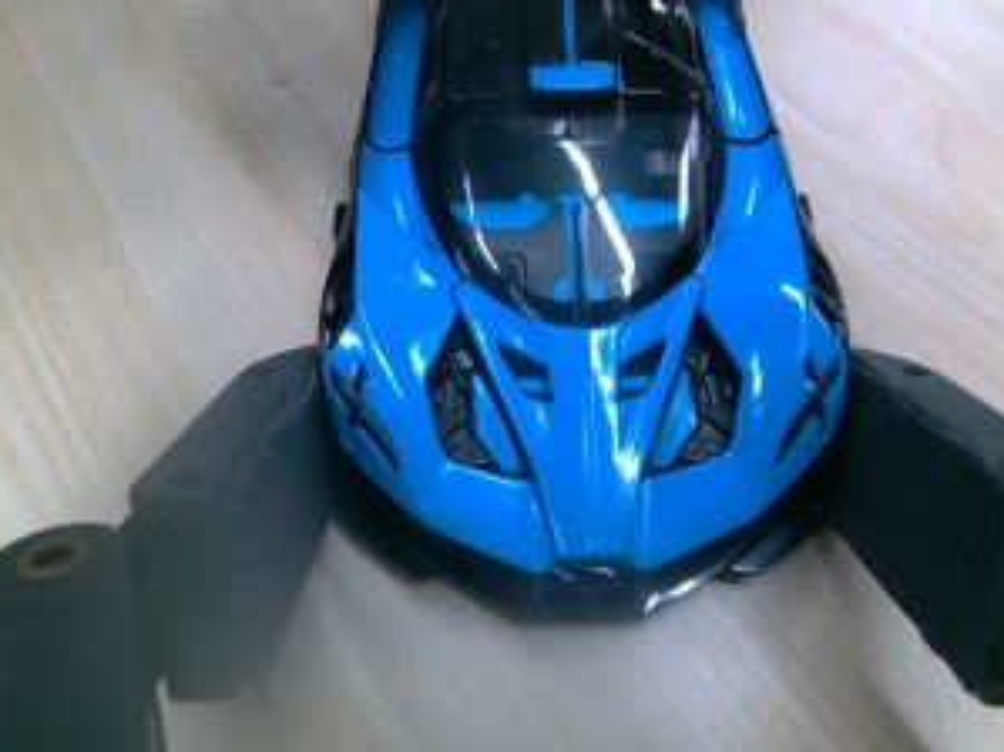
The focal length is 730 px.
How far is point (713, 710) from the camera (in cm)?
9.1
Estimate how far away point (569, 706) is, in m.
0.09
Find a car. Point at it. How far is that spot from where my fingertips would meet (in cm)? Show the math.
Where the fingertips would meet: at (570, 391), depth ≈ 11.2 cm
Car: at (585, 334), depth ≈ 9.4 cm
Ahead = object depth − fingertip depth = 9.4 − 11.2 = -1.8 cm
Right of the fingertips ≈ 0.1 cm
Down from the fingertips ≈ -0.8 cm
Straight-line distance = √(ahead² + right² + down²) = √((-1.8)² + 0.1² + (-0.8)²) = 2.0 cm
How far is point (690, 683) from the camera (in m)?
0.09
